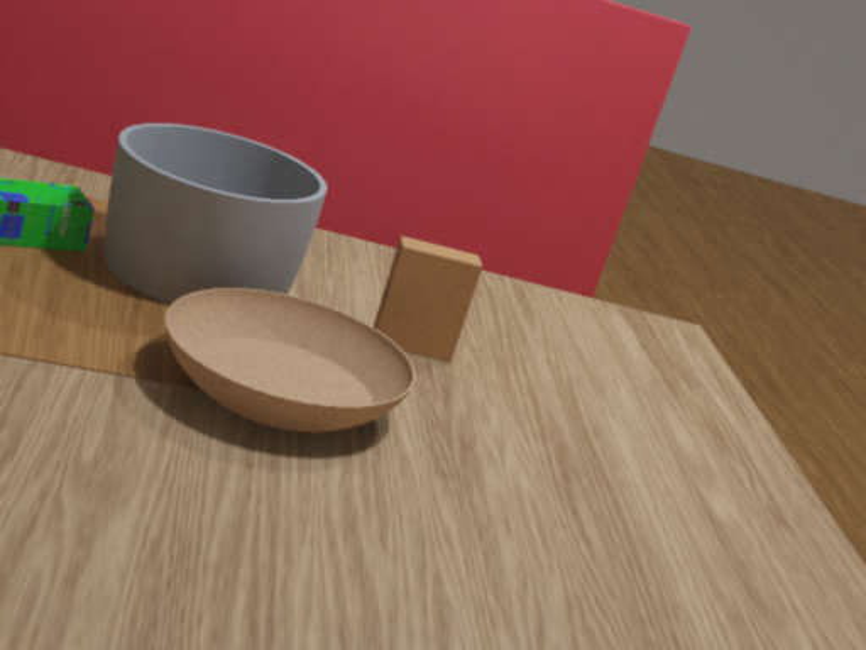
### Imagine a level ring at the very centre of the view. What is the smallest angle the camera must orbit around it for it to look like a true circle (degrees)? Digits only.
69

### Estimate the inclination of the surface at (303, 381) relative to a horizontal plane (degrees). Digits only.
0

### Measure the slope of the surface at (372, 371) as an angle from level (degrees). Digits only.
45

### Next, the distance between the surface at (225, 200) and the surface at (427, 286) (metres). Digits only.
0.15

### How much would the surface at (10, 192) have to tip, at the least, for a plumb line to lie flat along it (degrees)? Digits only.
89

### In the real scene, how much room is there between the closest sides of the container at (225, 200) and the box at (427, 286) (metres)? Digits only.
0.06

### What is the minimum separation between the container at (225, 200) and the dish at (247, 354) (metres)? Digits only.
0.02

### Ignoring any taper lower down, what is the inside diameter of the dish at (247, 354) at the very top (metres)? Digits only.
0.15

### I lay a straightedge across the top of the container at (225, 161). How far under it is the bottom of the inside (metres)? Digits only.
0.08

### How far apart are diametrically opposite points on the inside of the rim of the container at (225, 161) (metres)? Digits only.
0.13

